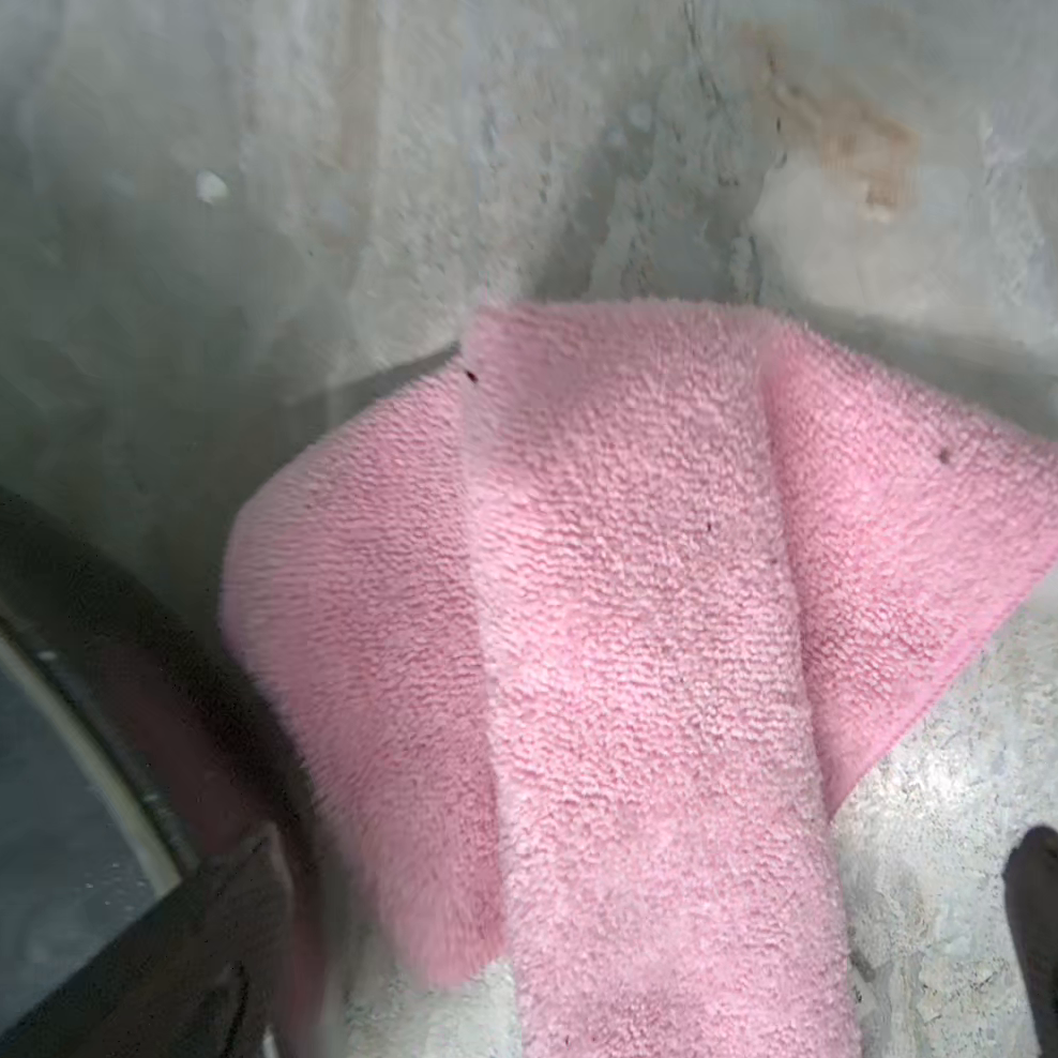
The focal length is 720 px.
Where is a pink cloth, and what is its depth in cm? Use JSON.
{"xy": [623, 550], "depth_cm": 14.3}
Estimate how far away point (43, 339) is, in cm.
20.3
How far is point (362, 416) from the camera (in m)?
0.173
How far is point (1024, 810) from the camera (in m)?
0.191
